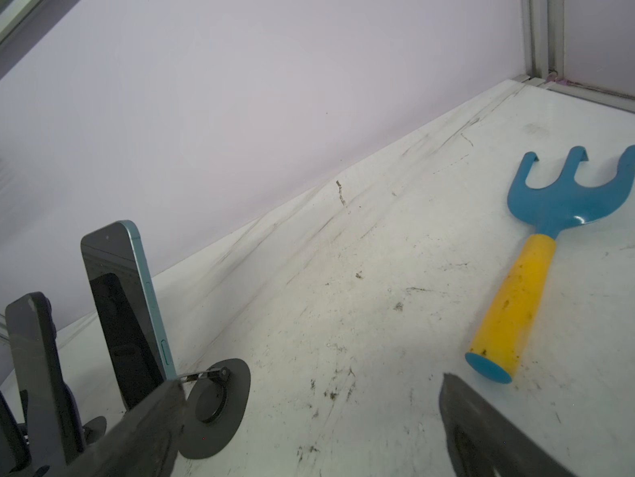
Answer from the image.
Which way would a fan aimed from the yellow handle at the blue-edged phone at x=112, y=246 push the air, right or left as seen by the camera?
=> left
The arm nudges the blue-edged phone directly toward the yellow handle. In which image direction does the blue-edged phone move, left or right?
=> right
